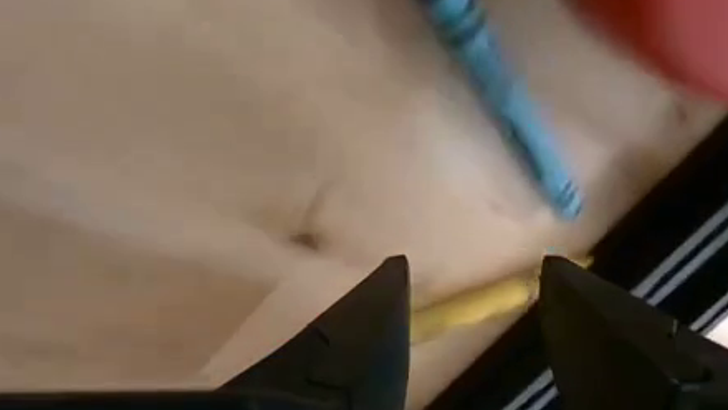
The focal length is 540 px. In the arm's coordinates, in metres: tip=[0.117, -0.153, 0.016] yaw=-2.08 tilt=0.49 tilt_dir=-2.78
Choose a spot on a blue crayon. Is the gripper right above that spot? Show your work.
Blue crayon: at (457, 14)
Spot straight below the gripper: (424, 182)
Gap right in the picture ≈ 0.005 m
Gap up in the picture ≈ 0.044 m
Picture right, in the arm's axes = (cos(yaw), sin(yaw)) = (cos(-2.08), sin(-2.08)) = (-0.487, -0.873)
Picture up, in the arm's axes = (-sin(yaw), cos(yaw)) = (0.873, -0.487)
Move = gap right * picture right + gap up * picture up = 0.005 * (-0.487, -0.873) + 0.044 * (0.873, -0.487) = (0.036, -0.026) m
Goal = tip + move = (0.117, -0.153) + (0.036, -0.026) = (0.153, -0.179) m
Distance to move = sqrt(0.036^2 + (-0.026)^2) = 0.044 m
Lined up (within 0.02 m)? 0.044 >= 0.02, so no
